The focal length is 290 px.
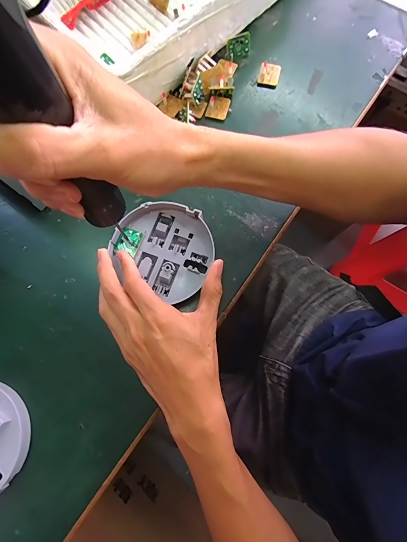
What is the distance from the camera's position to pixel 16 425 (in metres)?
0.259

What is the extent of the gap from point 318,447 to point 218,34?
1.673ft

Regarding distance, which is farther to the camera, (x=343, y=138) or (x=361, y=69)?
(x=361, y=69)

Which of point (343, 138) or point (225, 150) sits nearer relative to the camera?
point (225, 150)

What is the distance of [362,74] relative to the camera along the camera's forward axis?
0.357 m

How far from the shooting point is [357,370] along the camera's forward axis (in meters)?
0.338

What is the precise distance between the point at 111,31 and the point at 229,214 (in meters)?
0.268

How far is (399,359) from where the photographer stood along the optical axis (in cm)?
29.4

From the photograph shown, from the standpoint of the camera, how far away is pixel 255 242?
31.1 cm

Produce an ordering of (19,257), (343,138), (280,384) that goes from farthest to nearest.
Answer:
(280,384)
(19,257)
(343,138)

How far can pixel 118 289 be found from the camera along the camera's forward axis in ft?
0.851

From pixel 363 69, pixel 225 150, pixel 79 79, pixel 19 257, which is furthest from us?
pixel 363 69

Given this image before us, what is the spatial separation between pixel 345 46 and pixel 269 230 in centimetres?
27.2

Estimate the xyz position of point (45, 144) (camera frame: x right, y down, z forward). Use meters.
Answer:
(-0.066, -0.053, 0.120)

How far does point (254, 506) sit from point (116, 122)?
0.308 metres

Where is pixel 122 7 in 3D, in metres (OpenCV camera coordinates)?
(-0.100, -0.325, 0.354)

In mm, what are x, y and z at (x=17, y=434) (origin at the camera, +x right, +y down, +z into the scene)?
(-166, 146, 257)

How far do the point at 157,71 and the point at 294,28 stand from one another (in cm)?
21.2

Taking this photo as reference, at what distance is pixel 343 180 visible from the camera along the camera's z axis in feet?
0.750

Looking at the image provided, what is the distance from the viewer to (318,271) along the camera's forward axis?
21.38 inches

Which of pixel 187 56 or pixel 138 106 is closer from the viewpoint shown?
pixel 138 106

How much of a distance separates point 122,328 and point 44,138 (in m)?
0.174

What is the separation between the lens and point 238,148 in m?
0.191
